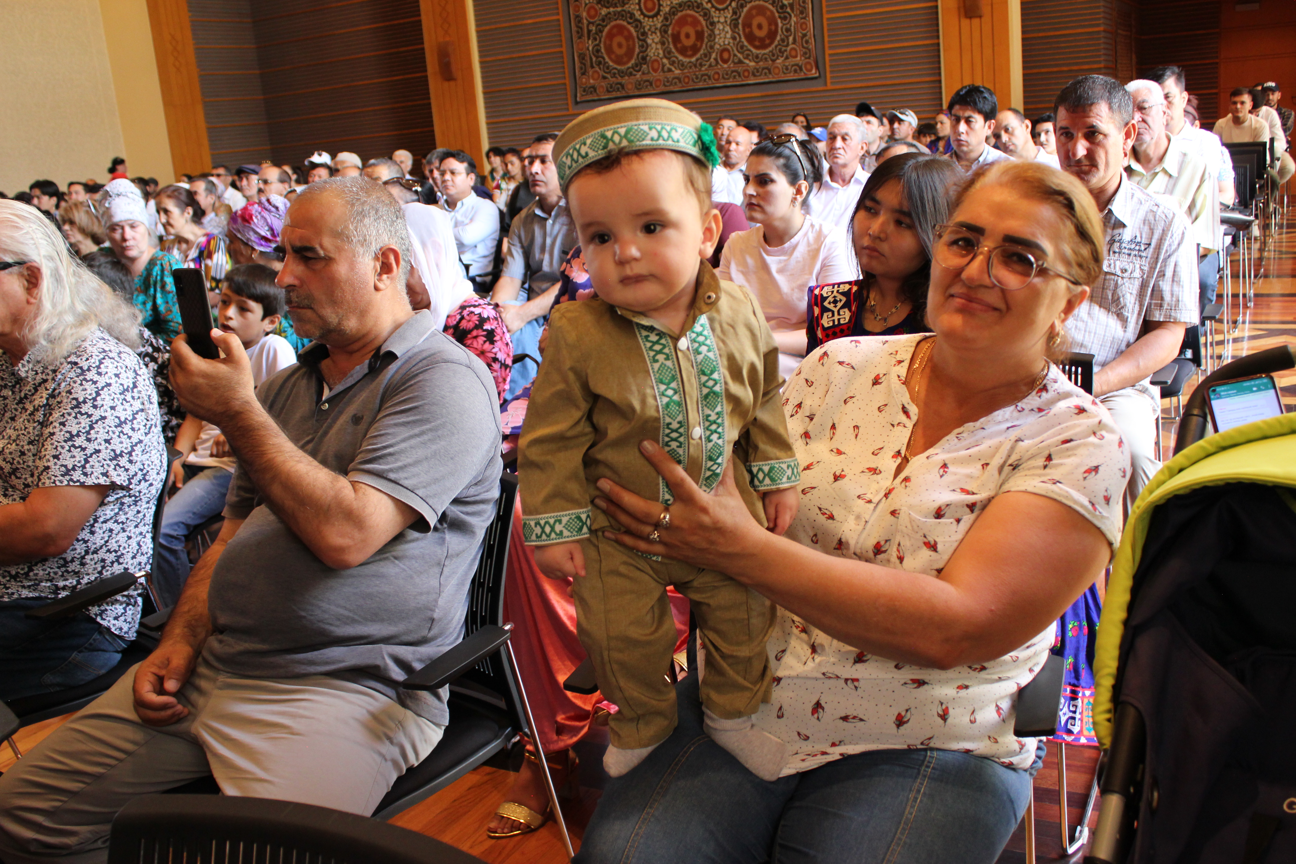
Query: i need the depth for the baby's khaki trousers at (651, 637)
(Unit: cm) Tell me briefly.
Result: Somewhere near 131 cm.
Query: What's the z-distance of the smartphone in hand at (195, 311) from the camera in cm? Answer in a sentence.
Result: I'd say 155 cm.
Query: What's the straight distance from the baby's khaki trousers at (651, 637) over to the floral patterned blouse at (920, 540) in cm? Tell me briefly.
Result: ~31 cm
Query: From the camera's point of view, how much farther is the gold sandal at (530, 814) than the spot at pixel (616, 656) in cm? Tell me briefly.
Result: Around 70 cm, I think.
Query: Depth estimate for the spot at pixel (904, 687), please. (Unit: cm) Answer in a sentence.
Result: The spot at pixel (904, 687) sits about 129 cm away.
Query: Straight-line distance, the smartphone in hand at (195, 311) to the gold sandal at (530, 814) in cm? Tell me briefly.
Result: Around 99 cm, point to point.
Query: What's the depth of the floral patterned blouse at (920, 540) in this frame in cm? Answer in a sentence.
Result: It's roughly 130 cm from the lens.
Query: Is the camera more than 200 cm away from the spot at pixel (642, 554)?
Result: No.
